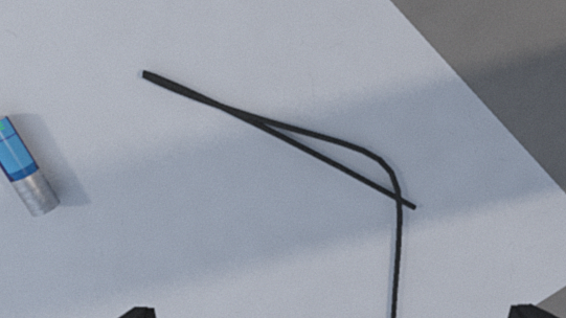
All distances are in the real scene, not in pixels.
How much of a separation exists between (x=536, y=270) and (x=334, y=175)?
5.33 inches

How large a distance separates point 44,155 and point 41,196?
0.020 m

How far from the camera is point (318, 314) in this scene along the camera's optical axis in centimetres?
26.3

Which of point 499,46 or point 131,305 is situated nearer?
point 499,46

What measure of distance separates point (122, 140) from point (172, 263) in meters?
0.078

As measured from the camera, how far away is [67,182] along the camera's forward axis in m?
0.224

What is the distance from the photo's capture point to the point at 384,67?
19.5 cm

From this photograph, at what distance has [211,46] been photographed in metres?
0.192

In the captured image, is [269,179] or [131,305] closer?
[269,179]

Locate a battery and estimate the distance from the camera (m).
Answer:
(18,165), 0.205 m

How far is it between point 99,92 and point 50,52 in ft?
0.087

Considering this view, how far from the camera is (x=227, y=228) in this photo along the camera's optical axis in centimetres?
23.6

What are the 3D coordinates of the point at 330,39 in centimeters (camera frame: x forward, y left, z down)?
(19.0, -2.1, -5.4)

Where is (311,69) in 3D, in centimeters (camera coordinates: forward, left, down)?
(19.6, -1.3, -4.1)

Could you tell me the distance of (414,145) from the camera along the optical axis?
21.2 centimetres

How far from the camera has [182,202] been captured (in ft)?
0.750

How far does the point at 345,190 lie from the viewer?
224 mm
